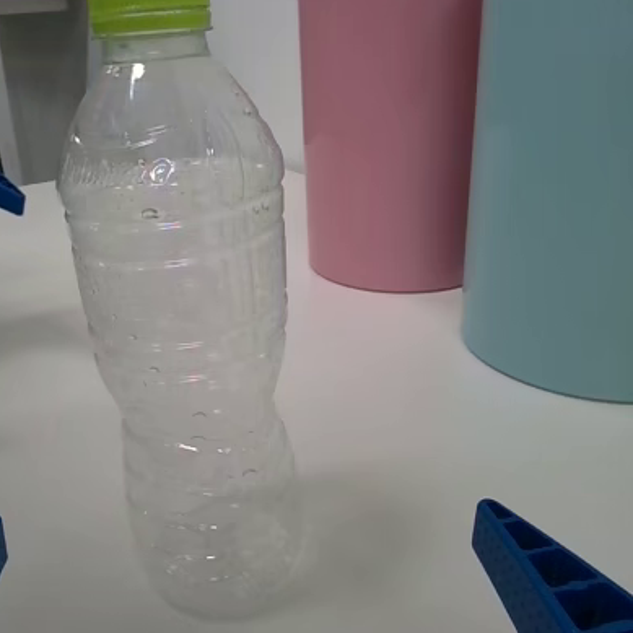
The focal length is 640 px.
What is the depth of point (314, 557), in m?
0.249
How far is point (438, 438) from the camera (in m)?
0.313
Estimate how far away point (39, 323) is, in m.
0.472
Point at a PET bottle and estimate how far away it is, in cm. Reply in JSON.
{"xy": [186, 308], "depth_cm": 17.0}
